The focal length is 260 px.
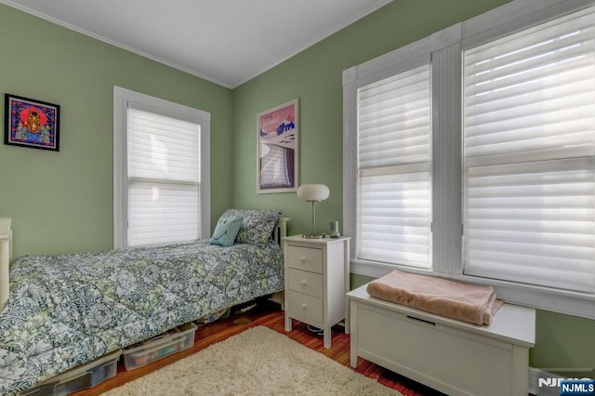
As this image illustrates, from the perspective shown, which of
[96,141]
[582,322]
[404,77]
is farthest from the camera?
[96,141]

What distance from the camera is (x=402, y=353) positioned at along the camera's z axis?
153 centimetres

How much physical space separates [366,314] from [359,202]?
0.95 metres

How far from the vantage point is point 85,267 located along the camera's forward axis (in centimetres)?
178

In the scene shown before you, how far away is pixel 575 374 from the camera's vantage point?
140 centimetres

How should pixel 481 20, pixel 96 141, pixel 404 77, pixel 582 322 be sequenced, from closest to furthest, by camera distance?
pixel 582 322, pixel 481 20, pixel 404 77, pixel 96 141

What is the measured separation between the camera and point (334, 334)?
224 cm

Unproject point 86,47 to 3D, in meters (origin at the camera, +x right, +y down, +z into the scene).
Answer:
(-1.98, -1.41, 2.47)

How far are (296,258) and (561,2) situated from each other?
2.29 m

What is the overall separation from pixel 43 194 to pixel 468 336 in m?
3.23

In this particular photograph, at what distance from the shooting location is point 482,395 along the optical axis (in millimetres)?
1270

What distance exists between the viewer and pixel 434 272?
73.0 inches

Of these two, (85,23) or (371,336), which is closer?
(371,336)

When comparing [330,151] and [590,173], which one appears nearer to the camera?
[590,173]

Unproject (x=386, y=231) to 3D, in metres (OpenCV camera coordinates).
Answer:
(0.72, 0.28, 2.14)

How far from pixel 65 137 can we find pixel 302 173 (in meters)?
2.19

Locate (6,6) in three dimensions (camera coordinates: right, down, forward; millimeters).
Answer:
(-2309, -1514, 2088)

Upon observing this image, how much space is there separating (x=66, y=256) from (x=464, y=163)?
318 centimetres

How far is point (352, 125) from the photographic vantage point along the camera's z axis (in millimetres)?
2332

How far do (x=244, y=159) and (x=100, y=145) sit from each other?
5.01ft

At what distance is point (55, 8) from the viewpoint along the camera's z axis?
2178mm

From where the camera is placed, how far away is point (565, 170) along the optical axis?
4.71 feet

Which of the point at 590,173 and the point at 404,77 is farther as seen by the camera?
the point at 404,77
